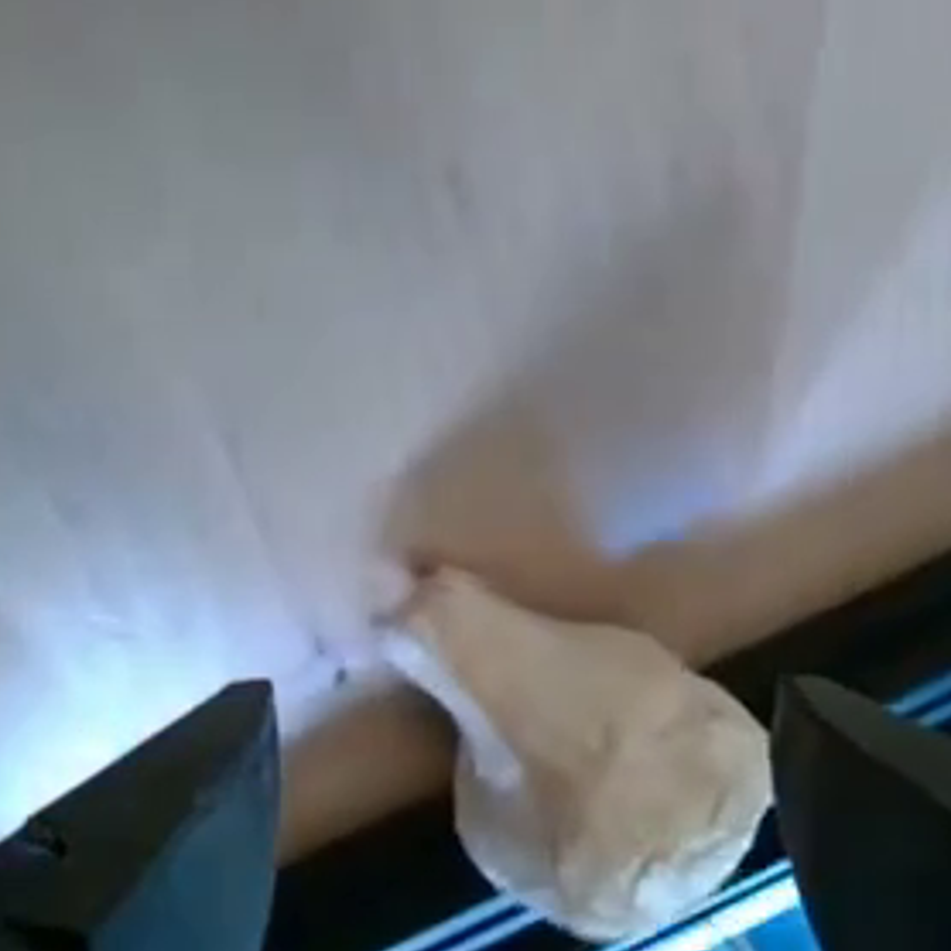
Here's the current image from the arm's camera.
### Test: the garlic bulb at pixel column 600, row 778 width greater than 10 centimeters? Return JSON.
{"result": false}

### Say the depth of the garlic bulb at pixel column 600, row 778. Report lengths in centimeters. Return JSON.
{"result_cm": 14.4}

